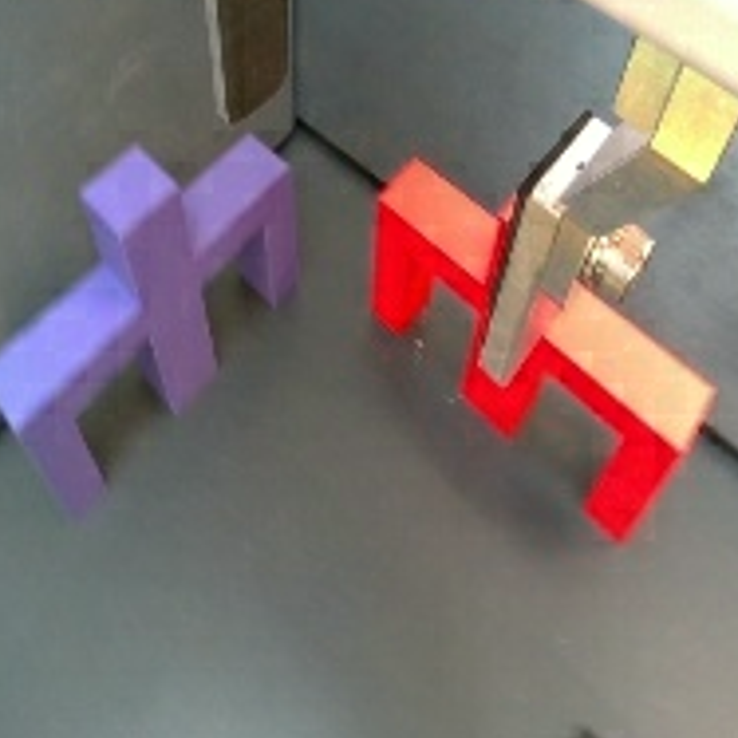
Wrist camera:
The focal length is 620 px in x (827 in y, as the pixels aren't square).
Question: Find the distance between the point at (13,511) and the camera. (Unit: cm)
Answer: 29.2 centimetres

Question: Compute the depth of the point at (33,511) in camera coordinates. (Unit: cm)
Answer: 29.3 centimetres

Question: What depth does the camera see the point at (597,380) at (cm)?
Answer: 25.9 centimetres

